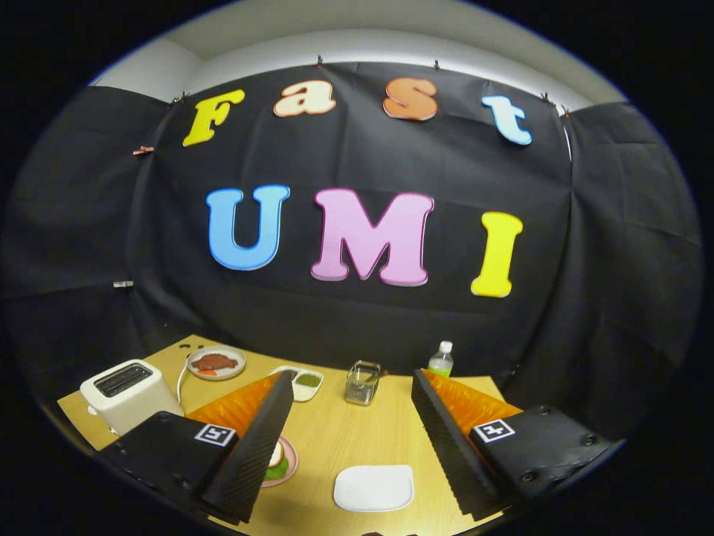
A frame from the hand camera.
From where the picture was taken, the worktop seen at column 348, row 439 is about 41 centimeters away.
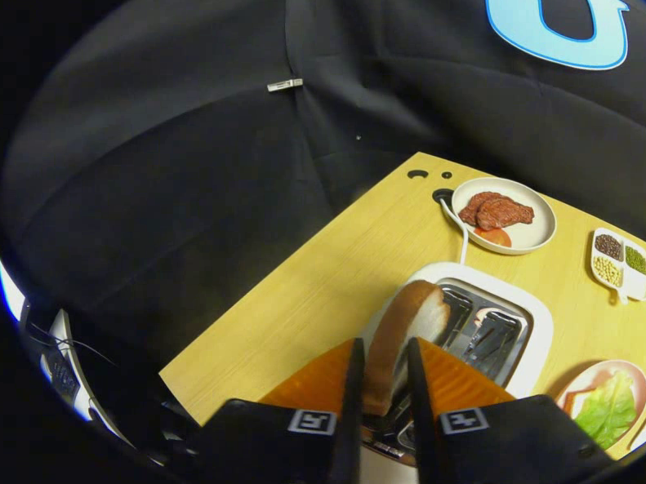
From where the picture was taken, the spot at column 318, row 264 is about 42 centimeters away.
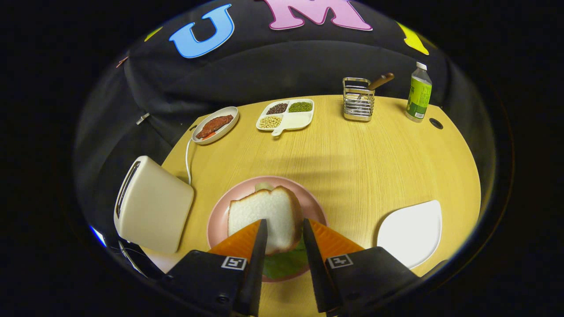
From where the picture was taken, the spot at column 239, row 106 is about 58 centimeters away.
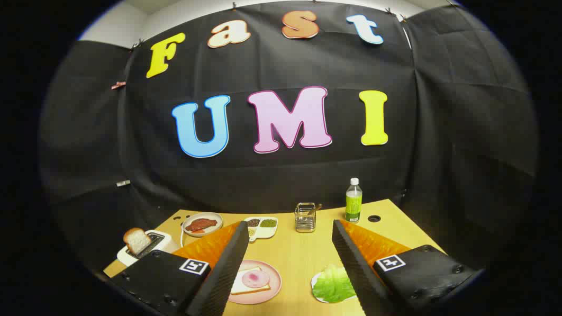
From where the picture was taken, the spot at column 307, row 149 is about 79 centimeters away.
